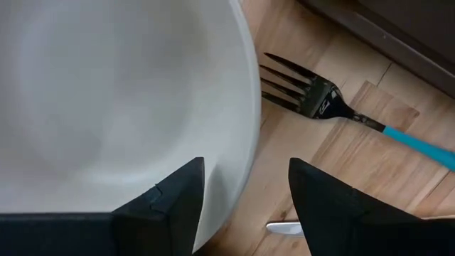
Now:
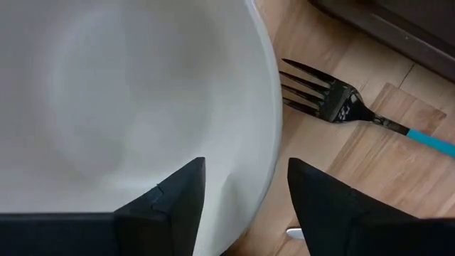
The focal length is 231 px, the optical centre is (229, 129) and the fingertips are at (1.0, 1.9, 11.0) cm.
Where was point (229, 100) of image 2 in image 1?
[210, 94]
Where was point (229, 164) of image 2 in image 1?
[208, 158]
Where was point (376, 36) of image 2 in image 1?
[356, 34]
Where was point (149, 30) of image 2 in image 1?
[129, 20]
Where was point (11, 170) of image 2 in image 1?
out of view
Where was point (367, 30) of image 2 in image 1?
[348, 28]
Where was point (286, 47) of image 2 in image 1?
[269, 41]
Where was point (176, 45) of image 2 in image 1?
[157, 36]
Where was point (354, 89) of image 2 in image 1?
[334, 86]
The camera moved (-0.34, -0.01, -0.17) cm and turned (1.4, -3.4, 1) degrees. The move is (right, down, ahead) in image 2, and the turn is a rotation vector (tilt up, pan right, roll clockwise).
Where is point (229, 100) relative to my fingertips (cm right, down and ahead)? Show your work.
In image 1: (210, 94)
Lens distortion: small
Corrected for the turn = (210, 94) rotated by (-1.4, 3.4, -1) degrees = (223, 100)
Disparity in x = 223 - 229 = -6 px, too small to triangulate
Depth by eye ≈ 13.6 cm
Right of the camera = (x - centre x) · depth / focal length = (229 - 229) · 13.6 / 231 = 0.0 cm
Down from the camera = (y - centre y) · depth / focal length = (100 - 129) · 13.6 / 231 = -1.7 cm
From the fingertips = (right, down, depth) - fingertips = (0.0, -1.7, 13.6) - (1.0, 1.9, 11.0) = (-1.0, -3.6, 2.6) cm
Between the fingers? no
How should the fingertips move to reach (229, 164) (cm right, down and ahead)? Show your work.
In image 1: (208, 158)
Lens distortion: small
Corrected for the turn = (208, 158) rotated by (-1.4, 3.4, -1) degrees = (222, 164)
Disparity in x = 222 - 229 = -7 px, too small to triangulate
Depth by eye ≈ 12.1 cm
Right of the camera = (x - centre x) · depth / focal length = (229 - 229) · 12.1 / 231 = 0.0 cm
Down from the camera = (y - centre y) · depth / focal length = (164 - 129) · 12.1 / 231 = 1.8 cm
From the fingertips = (right, down, depth) - fingertips = (0.0, 1.8, 12.1) - (1.0, 1.9, 11.0) = (-1.0, -0.1, 1.1) cm
Between the fingers? maybe
